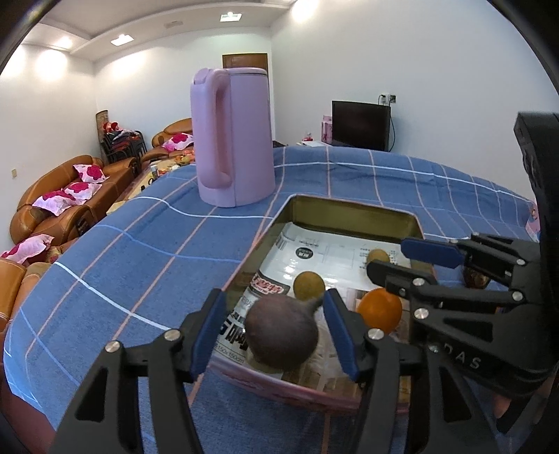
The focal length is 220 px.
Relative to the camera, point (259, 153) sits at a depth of 31 centimeters.
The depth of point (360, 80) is 147 centimeters.
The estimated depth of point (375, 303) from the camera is 13 centimeters.
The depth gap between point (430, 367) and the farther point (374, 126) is 135 centimeters.
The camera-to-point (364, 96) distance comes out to 152 centimeters.
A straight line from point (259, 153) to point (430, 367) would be 32 centimeters long.
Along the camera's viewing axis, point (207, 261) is 22 centimeters out.
